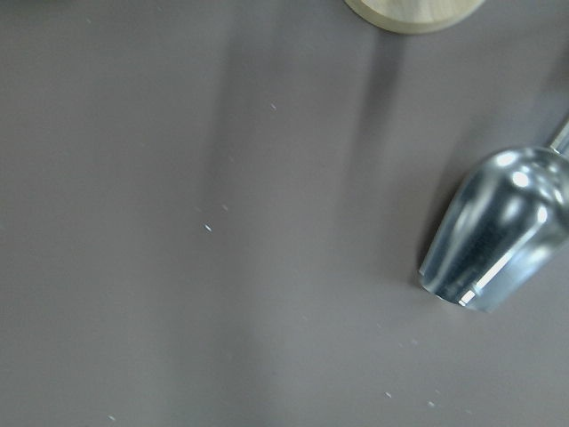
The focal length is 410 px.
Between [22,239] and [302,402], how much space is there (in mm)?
287

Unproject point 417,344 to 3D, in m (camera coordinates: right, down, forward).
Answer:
(0.119, 0.119, 0.370)

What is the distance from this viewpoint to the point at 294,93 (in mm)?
345

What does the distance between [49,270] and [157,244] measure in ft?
0.33

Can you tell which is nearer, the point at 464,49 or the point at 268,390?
the point at 464,49

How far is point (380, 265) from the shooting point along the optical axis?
1.186ft

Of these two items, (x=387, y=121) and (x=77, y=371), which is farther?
(x=77, y=371)

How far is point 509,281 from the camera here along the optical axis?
0.34 m

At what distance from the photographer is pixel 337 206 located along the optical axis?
0.35m

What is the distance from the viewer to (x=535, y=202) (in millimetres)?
327

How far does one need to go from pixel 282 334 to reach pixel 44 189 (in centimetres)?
24.2

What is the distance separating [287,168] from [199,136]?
0.08 m

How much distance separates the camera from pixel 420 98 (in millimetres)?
346

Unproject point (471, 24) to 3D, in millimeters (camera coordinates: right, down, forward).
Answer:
(154, -156, 340)

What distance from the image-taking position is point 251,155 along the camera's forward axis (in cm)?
35.0

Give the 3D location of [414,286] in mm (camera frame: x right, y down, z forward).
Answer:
(114, 66, 364)

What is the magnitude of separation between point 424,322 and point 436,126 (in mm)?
172

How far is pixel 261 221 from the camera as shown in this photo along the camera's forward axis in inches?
14.03

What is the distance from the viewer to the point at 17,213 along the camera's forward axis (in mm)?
355

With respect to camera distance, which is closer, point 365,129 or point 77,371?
point 365,129

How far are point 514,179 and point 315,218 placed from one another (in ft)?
0.53
